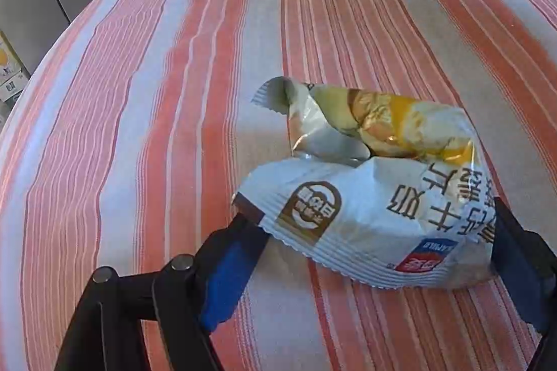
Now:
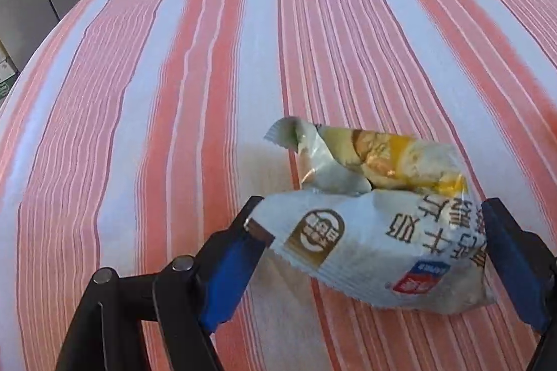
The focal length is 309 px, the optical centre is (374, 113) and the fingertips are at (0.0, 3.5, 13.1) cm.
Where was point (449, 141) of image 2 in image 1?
[454, 107]
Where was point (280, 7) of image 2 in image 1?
out of view
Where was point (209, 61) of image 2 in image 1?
[213, 46]
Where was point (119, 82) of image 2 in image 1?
[127, 72]
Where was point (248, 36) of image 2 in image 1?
[251, 20]
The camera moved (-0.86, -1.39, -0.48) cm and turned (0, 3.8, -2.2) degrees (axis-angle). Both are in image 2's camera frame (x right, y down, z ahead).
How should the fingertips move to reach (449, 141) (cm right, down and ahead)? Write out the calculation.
Same point in image 1: (454, 107)
Lens distortion: small
Corrected for the turn = (454, 107) rotated by (0, -3.8, 2.2) degrees = (433, 110)
Disparity in y = 110 - 141 = -31 px
Pixels from centre = 110 - 113 = -3 px
Depth = (focal length × move down - pixels from centre × move ahead) / disparity = (309 × (-1.39) - (-3) × (-0.48)) / (-31) = (-429.51 - 1.44) / (-31) = -430.95 / (-31) = 13.9 cm
Right of the camera = (x - centre x) × depth / focal length = (449 - 374) × 13.9 / 309 = 3.4 cm
Down from the camera = (y - centre y) × depth / focal length = (141 - 113) × 13.9 / 309 = 1.3 cm
From the fingertips = (right, down, depth) - fingertips = (3.4, 1.3, 13.9) - (0.0, 3.5, 13.1) = (3.4, -2.2, 0.8) cm
Between the fingers? no
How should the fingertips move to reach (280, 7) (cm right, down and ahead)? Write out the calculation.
Same point in image 1: out of view, so can't triangulate
Depth ≈ 20.2 cm
Right of the camera ≈ -6.7 cm
Down from the camera ≈ -7.4 cm
From the fingertips = (right, down, depth) - fingertips = (-6.7, -7.4, 20.2) - (0.0, 3.5, 13.1) = (-6.7, -10.9, 7.1) cm
Between the fingers? no
